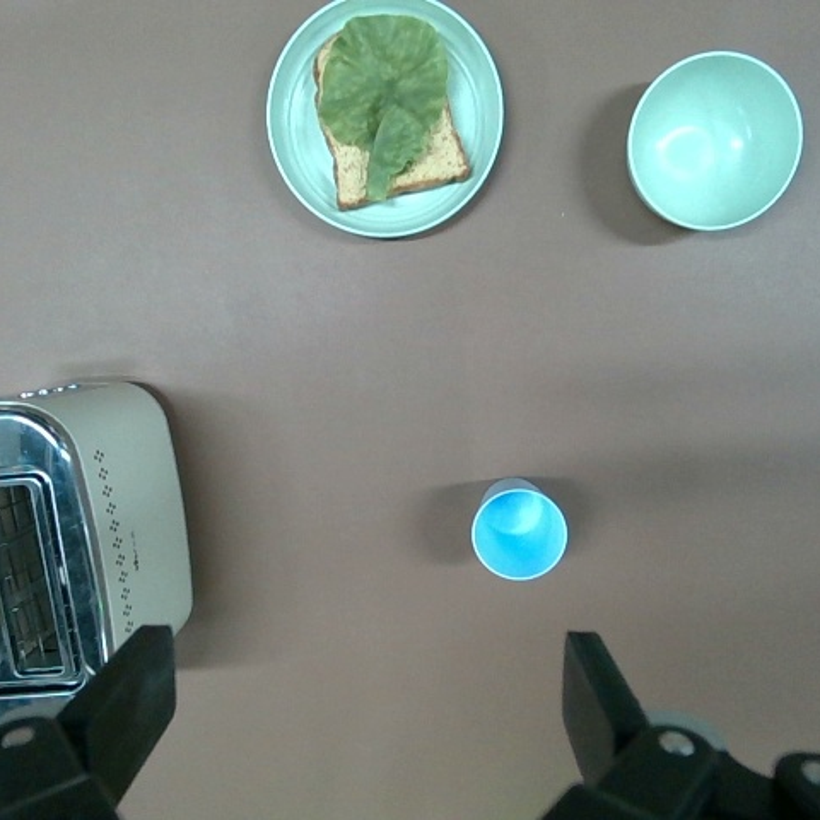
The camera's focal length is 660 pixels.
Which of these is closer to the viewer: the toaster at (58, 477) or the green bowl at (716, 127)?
Pretty sure it's the toaster.

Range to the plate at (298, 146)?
57 cm, roughly.

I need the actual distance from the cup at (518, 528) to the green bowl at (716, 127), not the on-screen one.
Around 39 cm.

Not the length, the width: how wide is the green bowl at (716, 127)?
About 13 cm.

